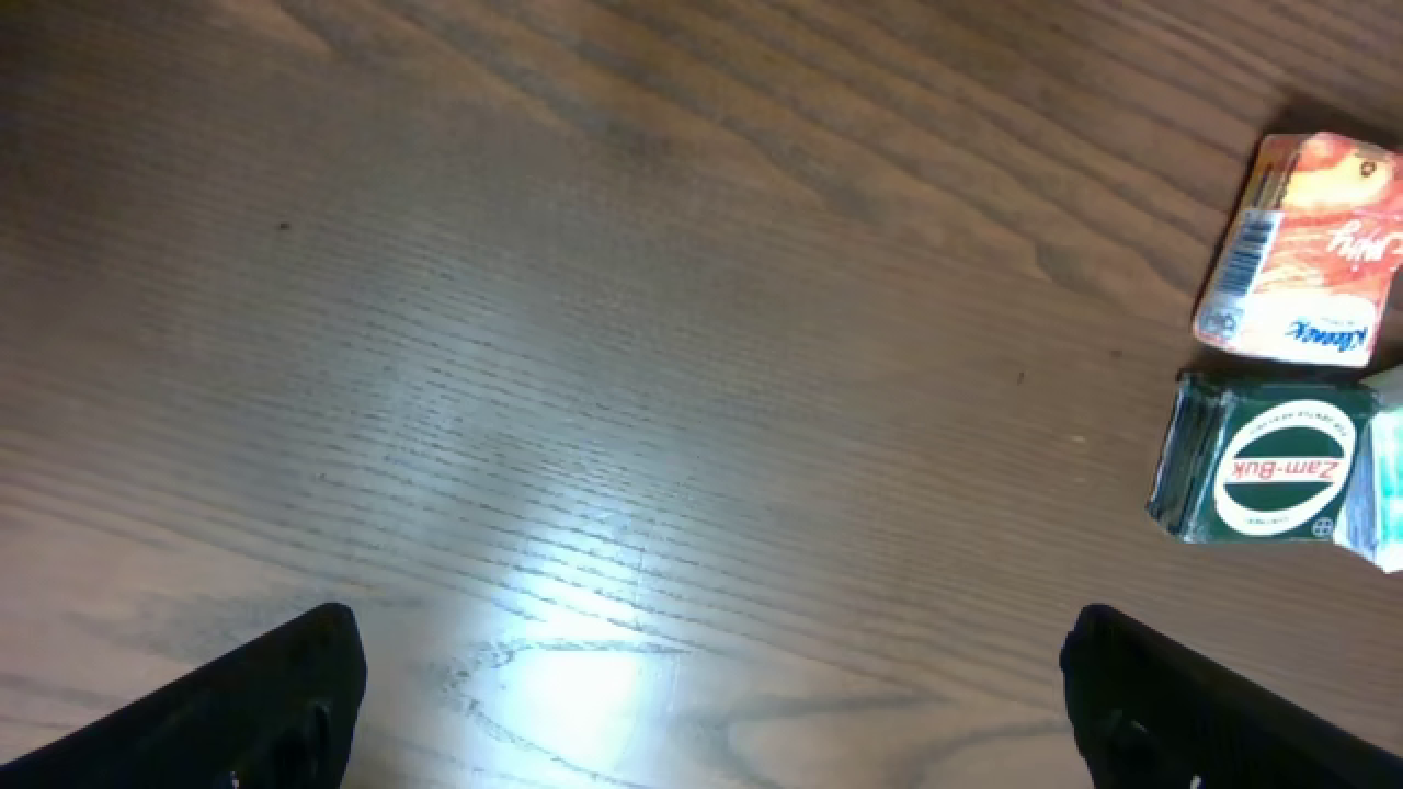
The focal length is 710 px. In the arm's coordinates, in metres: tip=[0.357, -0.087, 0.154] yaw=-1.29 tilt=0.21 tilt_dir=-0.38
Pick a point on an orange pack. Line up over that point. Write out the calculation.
Orange pack: pixel (1294, 299)
Going straight down, the gripper lands at: (644, 357)
Offset right in the picture ≈ 0.219 m
Offset up in the picture ≈ 0.024 m
Picture right, in the arm's axes = (cos(yaw), sin(yaw)) = (cos(-1.29), sin(-1.29)) = (0.277, -0.961)
Picture up, in the arm's axes = (-sin(yaw), cos(yaw)) = (0.961, 0.277)
Move = offset right · picture right + offset up · picture up = 0.219 · (0.277, -0.961) + 0.024 · (0.961, 0.277) = (0.084, -0.204) m
Target = tip + move = (0.357, -0.087) + (0.084, -0.204) = (0.441, -0.291) m
Distance to move = √(0.084² + (-0.204)²) = 0.221 m
Lined up to begin with (within 0.02 m)? 0.221 ≥ 0.02, so no
